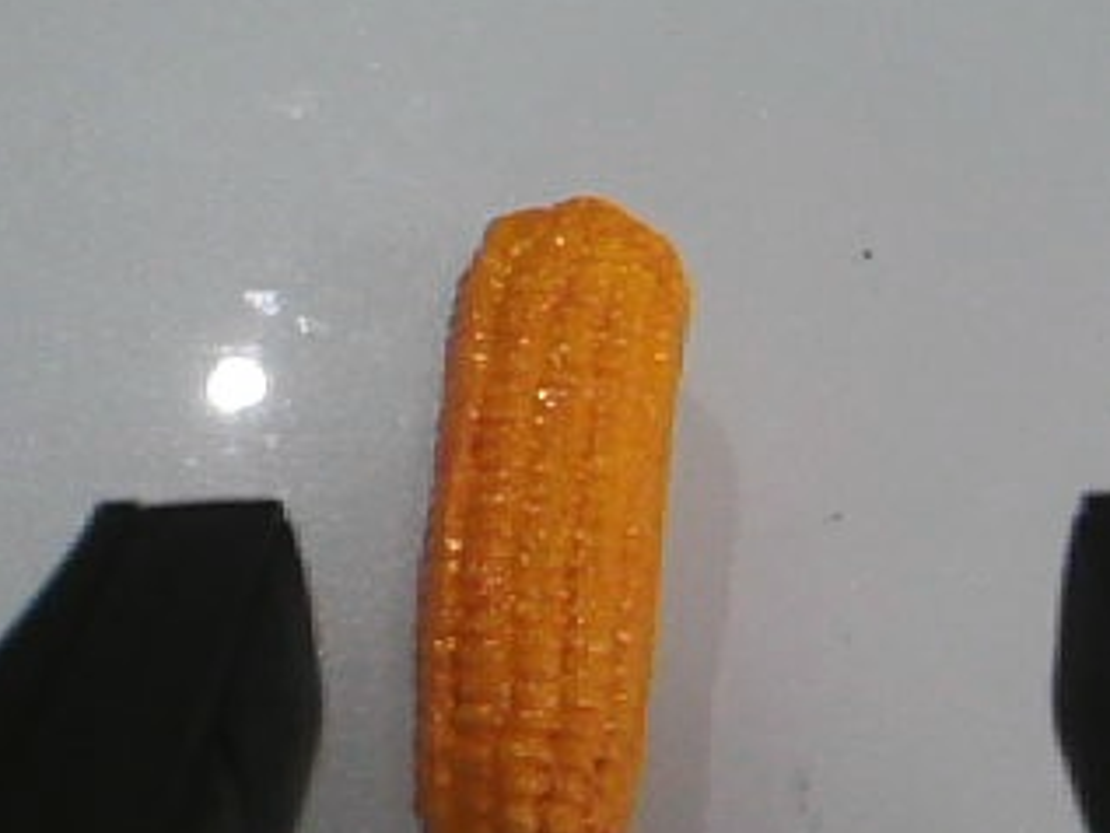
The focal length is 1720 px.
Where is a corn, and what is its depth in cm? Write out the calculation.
Location: (540, 568)
Endpoints: (423, 570), (657, 592)
Span in pixels = sqrt((657 - 423)^2 + (592 - 570)^2) = 235 px
Real span: about 4.0 cm
Distance = focal length * real span / span in pixels = 1720 * 4.0 / 235 = 29.3 cm
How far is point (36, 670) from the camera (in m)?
0.092
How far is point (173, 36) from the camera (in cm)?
41.2
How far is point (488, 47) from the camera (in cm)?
41.2
